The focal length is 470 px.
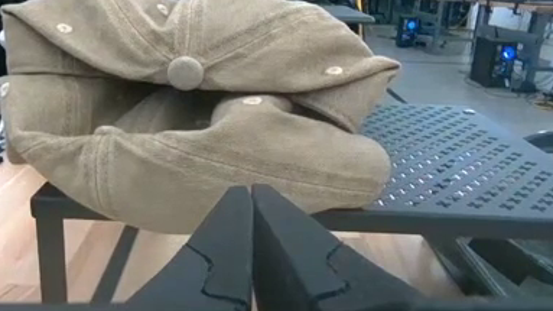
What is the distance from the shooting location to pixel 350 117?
0.780 ft

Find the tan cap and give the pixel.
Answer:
(197,100)

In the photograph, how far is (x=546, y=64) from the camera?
13.501 ft

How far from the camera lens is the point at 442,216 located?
0.806 feet

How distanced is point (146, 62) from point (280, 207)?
151 mm

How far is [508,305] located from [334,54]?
207 mm

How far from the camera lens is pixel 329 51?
236mm

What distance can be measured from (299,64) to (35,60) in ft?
0.435

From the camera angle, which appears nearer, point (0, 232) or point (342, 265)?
point (342, 265)

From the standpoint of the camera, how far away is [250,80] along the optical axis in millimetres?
226

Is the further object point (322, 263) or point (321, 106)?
point (321, 106)

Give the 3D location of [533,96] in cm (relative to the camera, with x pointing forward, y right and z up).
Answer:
(406.5, 205.9, 48.9)

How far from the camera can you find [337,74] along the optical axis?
0.232 meters

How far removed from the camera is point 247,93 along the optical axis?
9.06 inches

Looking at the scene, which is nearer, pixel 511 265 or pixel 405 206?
pixel 405 206

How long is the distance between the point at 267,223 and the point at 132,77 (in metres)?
0.154

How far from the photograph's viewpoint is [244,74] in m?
0.225

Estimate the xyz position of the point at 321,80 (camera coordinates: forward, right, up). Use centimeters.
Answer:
(22.8, 2.1, 3.6)
